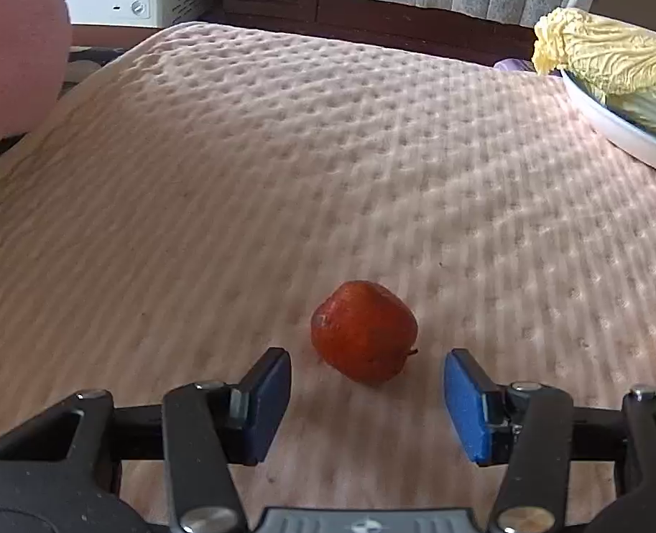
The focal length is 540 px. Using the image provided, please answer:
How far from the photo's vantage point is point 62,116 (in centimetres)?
28.8

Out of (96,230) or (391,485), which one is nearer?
(391,485)

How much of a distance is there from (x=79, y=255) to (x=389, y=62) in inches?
11.41

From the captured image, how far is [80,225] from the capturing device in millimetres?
223

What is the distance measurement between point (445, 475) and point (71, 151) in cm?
24.5

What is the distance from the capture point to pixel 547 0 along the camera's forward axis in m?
1.382

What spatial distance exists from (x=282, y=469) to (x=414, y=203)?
0.151 m

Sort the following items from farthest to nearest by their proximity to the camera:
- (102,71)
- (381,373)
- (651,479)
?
(102,71), (381,373), (651,479)

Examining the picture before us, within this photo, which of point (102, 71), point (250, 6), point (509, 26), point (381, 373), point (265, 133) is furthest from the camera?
point (250, 6)

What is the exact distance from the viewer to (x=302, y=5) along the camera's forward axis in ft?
5.109

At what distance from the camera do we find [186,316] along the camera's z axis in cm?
19.3

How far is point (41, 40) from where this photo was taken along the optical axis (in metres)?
0.238

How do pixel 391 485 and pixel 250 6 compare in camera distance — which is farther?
pixel 250 6

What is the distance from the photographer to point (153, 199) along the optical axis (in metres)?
0.242

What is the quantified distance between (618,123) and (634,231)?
3.28 inches

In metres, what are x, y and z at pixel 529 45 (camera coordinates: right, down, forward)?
(0.628, -0.692, 1.500)

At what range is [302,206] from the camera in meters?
0.248

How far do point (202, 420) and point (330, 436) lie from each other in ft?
0.260

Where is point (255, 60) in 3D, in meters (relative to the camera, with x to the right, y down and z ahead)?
(-0.056, -0.152, 0.376)

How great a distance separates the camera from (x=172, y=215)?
0.235 m

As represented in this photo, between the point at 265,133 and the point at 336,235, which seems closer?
the point at 336,235

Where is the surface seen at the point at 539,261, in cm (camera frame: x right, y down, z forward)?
(9.8, -0.2, 23.6)

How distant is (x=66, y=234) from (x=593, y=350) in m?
0.229
